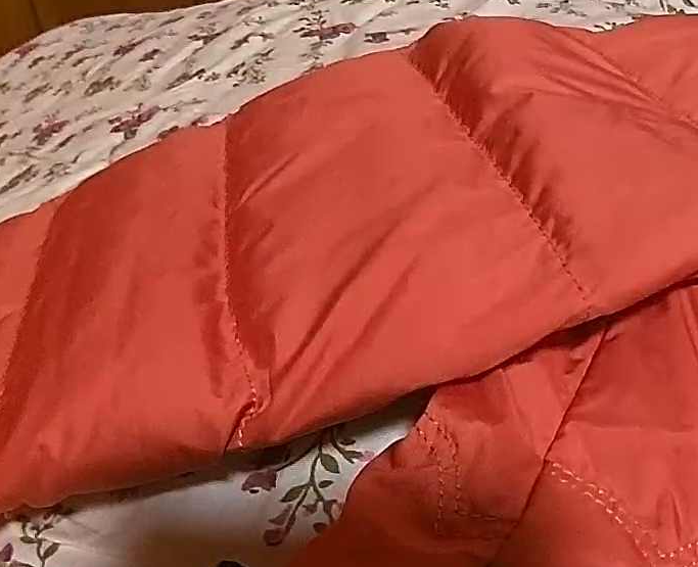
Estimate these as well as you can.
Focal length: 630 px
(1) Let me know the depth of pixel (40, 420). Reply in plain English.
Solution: Roughly 0.126 m from the viewpoint.
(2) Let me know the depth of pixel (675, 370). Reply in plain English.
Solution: Roughly 0.107 m from the viewpoint.
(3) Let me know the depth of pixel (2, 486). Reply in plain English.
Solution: Roughly 0.123 m from the viewpoint.
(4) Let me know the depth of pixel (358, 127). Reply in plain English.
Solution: Roughly 0.174 m from the viewpoint.
